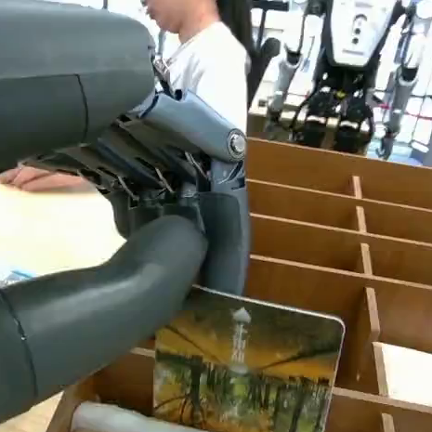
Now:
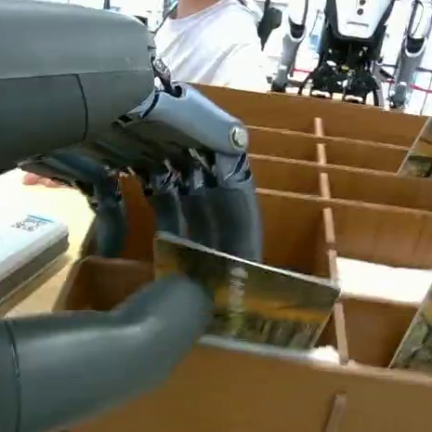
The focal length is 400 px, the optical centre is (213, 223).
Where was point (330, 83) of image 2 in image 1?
[325, 109]
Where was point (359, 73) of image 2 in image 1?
[353, 100]
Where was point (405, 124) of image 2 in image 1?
out of view
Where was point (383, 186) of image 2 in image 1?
[429, 261]
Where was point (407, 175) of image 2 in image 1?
out of view
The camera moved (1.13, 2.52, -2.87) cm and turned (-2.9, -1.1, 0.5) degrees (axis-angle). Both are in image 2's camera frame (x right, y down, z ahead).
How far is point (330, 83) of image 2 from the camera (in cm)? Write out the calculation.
In image 1: (325, 109)
Lens distortion: small
With the camera's turn undone = (325, 109) rotated by (2.9, 1.1, -0.5) degrees = (334, 85)
Shift in x = 334 - 330 = 4 px, too small to triangulate
Estimated depth ≈ 189.4 cm
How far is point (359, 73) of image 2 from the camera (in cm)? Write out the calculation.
In image 1: (353, 100)
Lens distortion: small
With the camera's turn undone = (353, 100) rotated by (2.9, 1.1, -0.5) degrees = (363, 75)
Shift in x = 363 - 359 = 4 px, too small to triangulate
Estimated depth ≈ 184.8 cm
